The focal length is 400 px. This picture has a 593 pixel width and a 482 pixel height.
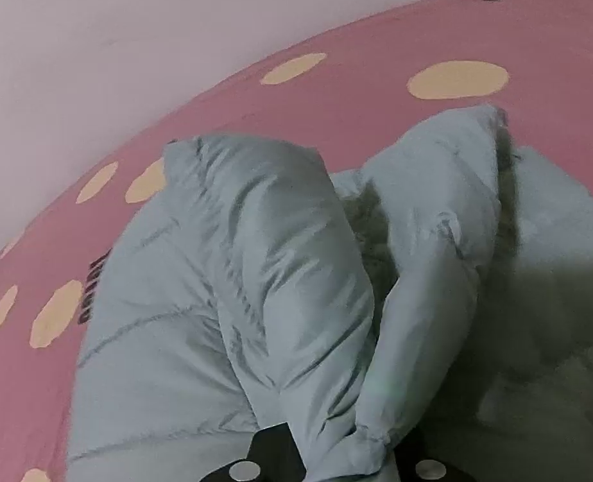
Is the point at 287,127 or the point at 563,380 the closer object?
the point at 563,380

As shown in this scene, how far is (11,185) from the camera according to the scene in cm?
77.9

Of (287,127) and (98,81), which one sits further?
(98,81)

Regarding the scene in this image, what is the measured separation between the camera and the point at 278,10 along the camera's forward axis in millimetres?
663

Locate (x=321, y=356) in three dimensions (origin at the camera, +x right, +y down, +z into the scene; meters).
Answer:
(0.006, 0.027, 0.091)

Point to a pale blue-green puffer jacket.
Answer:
[219,317]

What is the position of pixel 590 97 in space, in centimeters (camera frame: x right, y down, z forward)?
(25.5, -14.3, 26.9)

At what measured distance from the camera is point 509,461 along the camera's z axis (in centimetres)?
11.0

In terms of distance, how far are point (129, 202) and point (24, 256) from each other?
0.35 m

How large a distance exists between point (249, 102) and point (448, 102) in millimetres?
310

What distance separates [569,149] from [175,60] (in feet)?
2.28

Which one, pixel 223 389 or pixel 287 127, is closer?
pixel 223 389

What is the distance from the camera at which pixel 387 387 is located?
80mm

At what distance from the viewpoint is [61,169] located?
0.79 metres

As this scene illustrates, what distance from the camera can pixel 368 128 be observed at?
363 millimetres

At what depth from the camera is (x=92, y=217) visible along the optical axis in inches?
22.02

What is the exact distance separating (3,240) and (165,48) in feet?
2.16

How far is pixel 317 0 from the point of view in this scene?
0.66 m
